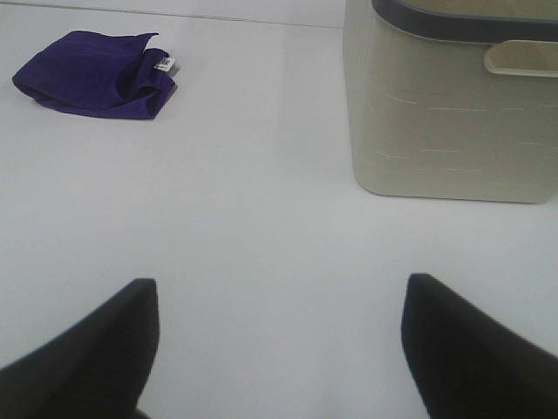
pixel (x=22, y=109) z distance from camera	0.54m.
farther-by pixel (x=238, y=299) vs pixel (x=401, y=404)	0.05m.
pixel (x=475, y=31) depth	0.29m.
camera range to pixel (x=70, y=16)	0.68m.
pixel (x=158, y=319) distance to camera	0.12m.
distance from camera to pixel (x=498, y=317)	0.37m.
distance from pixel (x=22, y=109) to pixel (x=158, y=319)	0.53m.
